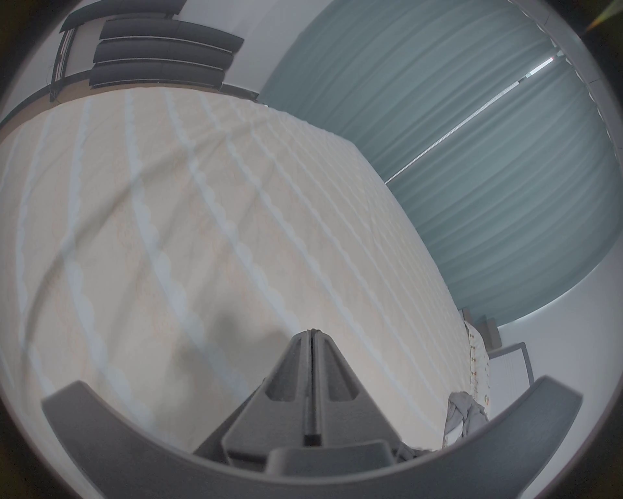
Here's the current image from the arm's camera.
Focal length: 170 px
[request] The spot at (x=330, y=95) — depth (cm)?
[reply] 108.8 centimeters
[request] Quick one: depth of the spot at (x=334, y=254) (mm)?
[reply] 263 millimeters
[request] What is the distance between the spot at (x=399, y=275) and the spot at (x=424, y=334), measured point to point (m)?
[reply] 0.175 meters
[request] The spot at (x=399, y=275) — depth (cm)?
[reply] 40.3 centimeters
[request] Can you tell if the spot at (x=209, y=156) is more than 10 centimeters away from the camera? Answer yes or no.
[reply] yes
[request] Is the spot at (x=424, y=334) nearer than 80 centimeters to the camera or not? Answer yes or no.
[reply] yes
